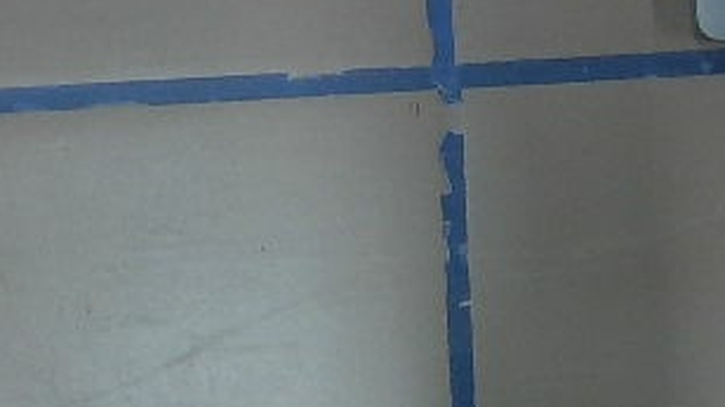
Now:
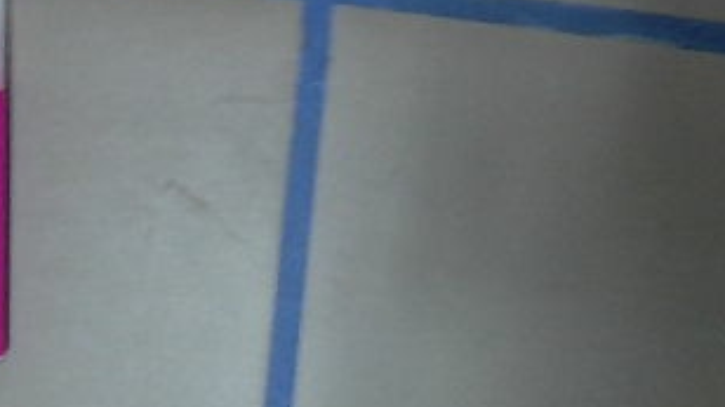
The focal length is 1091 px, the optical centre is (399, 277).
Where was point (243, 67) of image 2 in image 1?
out of view
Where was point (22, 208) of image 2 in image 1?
out of view
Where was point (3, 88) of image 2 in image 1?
out of view
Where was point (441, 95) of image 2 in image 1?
out of view
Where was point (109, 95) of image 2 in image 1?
out of view
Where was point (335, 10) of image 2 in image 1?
out of view
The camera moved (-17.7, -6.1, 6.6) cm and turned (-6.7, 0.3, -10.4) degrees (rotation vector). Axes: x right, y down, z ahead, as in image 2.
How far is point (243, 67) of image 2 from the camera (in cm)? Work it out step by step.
Same point in image 1: out of view, so can't triangulate
Depth by eye ≈ 36.5 cm
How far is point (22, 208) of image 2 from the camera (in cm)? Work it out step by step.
Same point in image 1: out of view, so can't triangulate
Depth by eye ≈ 37.5 cm
